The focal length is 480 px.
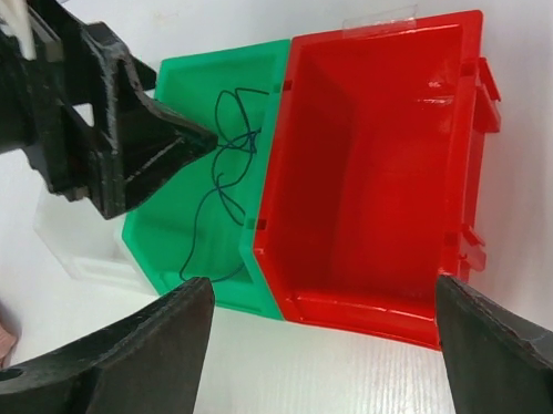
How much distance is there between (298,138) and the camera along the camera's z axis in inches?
12.03

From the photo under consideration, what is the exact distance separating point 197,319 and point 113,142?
0.135 meters

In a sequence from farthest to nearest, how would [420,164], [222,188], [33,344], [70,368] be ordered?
1. [33,344]
2. [222,188]
3. [420,164]
4. [70,368]

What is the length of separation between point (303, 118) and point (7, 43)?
15.9 centimetres

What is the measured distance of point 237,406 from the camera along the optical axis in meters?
0.361

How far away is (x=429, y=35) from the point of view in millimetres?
261

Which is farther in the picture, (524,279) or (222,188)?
(222,188)

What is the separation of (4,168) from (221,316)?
1.377 ft

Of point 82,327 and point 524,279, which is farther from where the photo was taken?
point 82,327

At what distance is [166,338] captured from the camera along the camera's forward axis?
10.8 cm

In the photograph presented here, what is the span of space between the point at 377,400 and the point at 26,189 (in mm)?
499

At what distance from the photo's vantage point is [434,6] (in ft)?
1.151

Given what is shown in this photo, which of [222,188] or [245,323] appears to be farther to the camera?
[222,188]

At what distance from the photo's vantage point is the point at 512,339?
0.087 meters

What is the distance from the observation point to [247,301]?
0.332m

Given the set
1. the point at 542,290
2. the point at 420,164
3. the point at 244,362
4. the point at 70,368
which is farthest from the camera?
the point at 244,362

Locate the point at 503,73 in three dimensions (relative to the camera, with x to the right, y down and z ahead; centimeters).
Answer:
(15.1, -8.9, 30.7)

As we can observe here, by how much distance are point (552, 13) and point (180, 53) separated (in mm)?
346

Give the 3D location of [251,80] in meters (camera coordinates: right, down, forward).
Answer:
(-0.018, -0.094, 0.365)

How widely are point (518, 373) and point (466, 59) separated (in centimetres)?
20.2

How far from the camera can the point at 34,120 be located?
0.742ft

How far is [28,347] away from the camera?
20.82 inches

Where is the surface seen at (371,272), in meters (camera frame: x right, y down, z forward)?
(0.066, 0.045, 0.323)
